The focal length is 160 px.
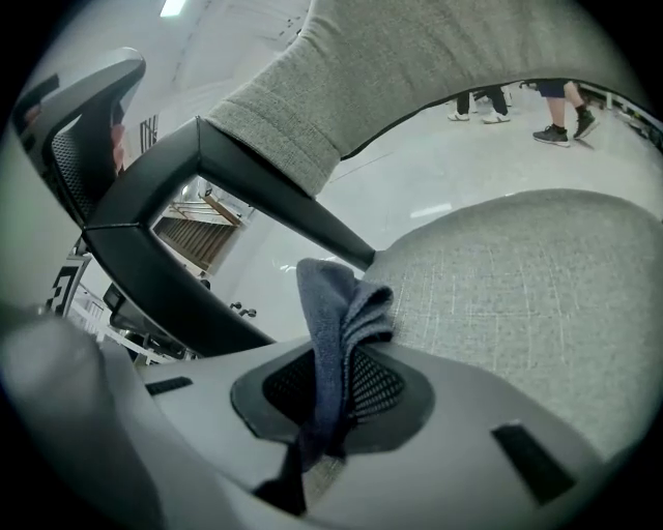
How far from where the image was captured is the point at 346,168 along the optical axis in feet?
6.02

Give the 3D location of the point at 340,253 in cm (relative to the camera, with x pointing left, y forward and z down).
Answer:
(-0.6, 17.6, -0.8)

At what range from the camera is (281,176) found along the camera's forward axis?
119 millimetres

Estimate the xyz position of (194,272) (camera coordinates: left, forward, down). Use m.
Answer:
(3.223, 2.851, 0.289)

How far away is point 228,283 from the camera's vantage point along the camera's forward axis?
177.1cm

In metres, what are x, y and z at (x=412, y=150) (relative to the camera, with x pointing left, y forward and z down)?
(-0.754, 1.232, -1.063)

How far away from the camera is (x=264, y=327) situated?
101.2 cm

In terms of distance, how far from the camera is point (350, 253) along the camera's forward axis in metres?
0.18

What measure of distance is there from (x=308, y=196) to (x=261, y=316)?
48.29 inches

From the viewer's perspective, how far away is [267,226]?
2353 millimetres

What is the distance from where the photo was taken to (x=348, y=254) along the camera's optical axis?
0.591 ft

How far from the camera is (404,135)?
155.3 cm

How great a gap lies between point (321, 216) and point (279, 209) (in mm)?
43

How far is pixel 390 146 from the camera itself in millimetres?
1549

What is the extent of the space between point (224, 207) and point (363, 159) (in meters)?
3.63
